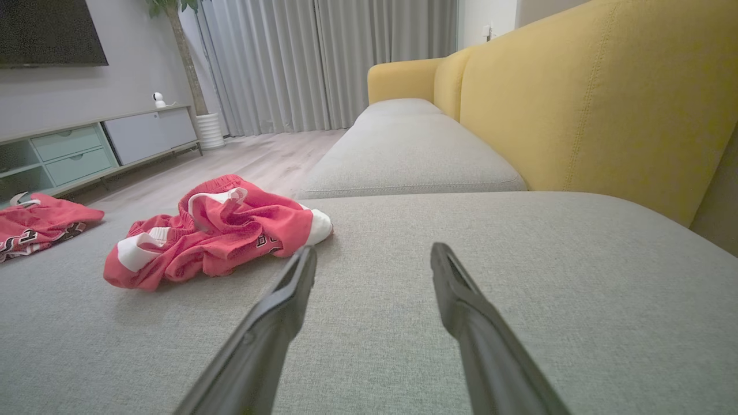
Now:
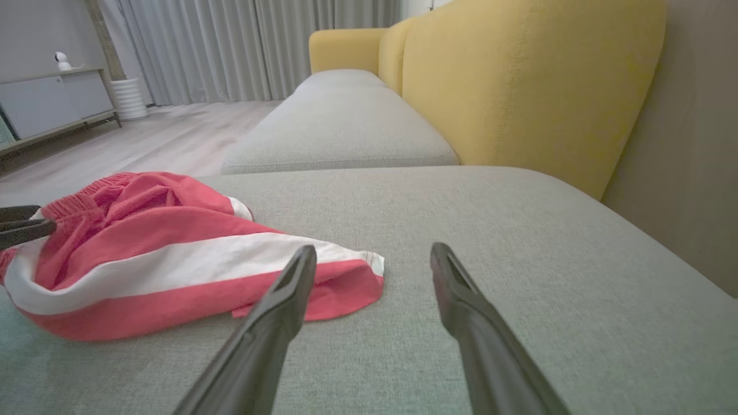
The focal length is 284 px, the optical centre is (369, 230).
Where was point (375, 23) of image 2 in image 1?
[430, 54]
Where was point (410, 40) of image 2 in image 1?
[469, 69]
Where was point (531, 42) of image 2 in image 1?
[606, 68]
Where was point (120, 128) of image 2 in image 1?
[202, 156]
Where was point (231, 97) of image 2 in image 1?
[295, 128]
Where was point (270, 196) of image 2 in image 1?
[353, 219]
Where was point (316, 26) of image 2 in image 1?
[374, 61]
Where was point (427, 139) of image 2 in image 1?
[493, 165]
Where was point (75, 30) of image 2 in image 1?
[169, 73]
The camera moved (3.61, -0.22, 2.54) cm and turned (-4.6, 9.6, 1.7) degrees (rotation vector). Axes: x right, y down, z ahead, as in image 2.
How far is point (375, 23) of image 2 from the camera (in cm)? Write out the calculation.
Match in image 1: (430, 54)
Lens distortion: small
Corrected for the turn = (430, 54) rotated by (4.6, -9.6, -1.7) degrees = (378, 24)
Shift in x = 378 - 375 = 3 px, too small to triangulate
Depth ~ 315.5 cm
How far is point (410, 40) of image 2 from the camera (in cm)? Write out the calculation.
Match in image 1: (469, 69)
Lens distortion: small
Corrected for the turn = (469, 69) rotated by (4.6, -9.6, -1.7) degrees = (417, 43)
Shift in x = 417 - 410 = 7 px, too small to triangulate
Depth ~ 126.6 cm
